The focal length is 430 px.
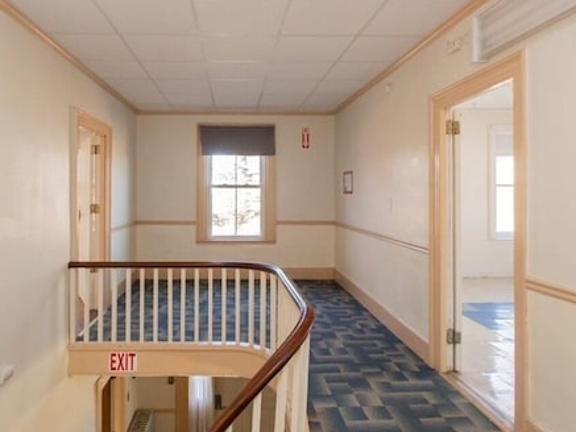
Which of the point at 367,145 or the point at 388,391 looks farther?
the point at 367,145

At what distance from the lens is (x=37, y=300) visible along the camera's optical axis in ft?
10.3

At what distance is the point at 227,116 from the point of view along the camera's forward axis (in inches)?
250

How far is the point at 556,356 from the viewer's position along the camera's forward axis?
7.76 ft

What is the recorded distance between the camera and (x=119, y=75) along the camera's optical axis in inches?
167

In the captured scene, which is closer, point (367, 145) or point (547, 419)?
point (547, 419)

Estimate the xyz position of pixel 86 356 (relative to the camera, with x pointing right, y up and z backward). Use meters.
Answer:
(-1.79, -1.24, -3.72)

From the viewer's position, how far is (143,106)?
581cm

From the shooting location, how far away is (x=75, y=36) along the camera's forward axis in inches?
123

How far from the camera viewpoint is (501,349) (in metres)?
4.13

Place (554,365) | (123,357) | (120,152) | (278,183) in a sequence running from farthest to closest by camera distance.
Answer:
1. (278,183)
2. (120,152)
3. (123,357)
4. (554,365)

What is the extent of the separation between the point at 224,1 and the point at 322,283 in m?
4.63

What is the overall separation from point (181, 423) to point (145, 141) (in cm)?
419

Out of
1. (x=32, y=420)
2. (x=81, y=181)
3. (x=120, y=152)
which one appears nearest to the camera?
(x=32, y=420)

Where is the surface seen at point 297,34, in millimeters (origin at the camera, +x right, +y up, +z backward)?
(64, 1393, -3263)

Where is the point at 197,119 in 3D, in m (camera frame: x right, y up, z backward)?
(-1.38, 1.46, -6.32)

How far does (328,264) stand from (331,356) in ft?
10.1

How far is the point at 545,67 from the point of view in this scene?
91.3 inches

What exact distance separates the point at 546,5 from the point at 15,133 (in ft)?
10.4

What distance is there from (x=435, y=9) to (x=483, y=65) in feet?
1.60

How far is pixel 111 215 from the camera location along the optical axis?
4.88m

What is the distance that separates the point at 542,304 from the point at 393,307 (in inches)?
83.0

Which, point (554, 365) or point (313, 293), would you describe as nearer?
point (554, 365)
